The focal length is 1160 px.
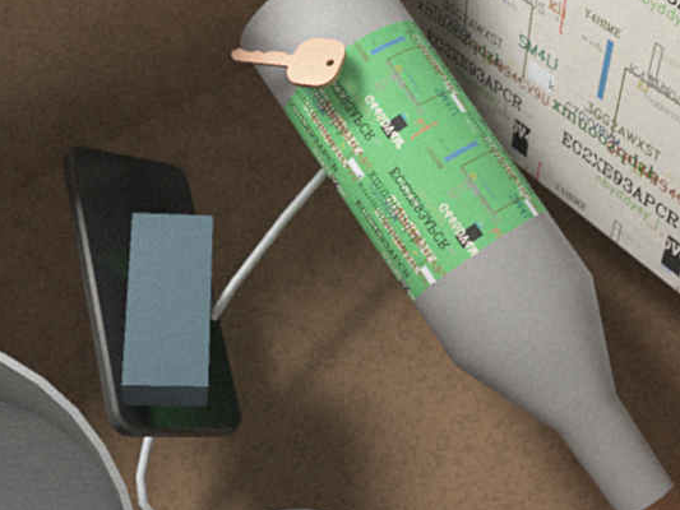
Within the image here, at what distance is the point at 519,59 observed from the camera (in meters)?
0.584

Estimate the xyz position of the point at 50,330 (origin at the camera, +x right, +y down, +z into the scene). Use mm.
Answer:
(-153, 40, 618)

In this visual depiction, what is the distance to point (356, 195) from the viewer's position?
53.5 centimetres

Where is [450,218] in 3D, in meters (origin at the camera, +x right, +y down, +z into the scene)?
(0.049, -0.016, 0.512)

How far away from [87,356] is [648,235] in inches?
11.59

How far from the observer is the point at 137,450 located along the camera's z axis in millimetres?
596

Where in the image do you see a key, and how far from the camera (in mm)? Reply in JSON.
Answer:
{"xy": [304, 61], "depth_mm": 519}

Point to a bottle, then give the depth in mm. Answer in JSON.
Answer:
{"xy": [461, 226], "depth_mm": 511}

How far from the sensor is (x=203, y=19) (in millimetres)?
618

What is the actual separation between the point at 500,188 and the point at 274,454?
7.38 inches

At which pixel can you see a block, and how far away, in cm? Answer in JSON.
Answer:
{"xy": [167, 311], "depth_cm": 49.9}

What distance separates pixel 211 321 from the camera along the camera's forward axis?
22.22 inches

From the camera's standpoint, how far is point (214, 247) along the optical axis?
2.109 feet

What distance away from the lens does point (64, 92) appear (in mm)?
598

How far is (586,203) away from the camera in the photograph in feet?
1.939
